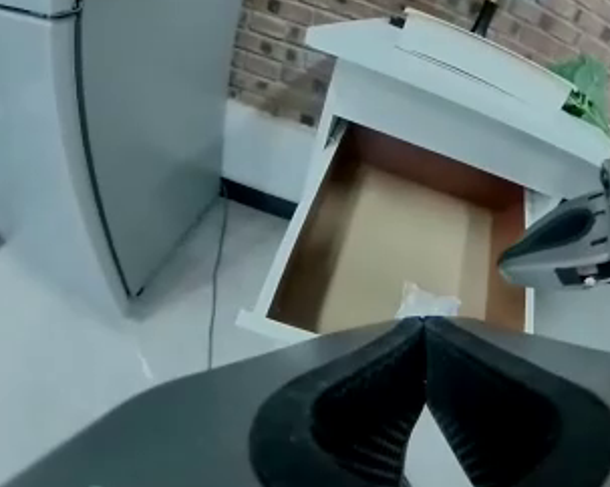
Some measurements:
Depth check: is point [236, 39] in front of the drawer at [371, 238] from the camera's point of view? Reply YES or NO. NO
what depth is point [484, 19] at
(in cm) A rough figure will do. 47 centimeters
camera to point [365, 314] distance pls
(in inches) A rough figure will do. 16 inches
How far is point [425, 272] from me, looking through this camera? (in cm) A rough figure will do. 42 centimeters
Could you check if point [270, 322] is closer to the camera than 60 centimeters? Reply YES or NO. YES
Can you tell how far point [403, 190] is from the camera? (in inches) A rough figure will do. 18 inches
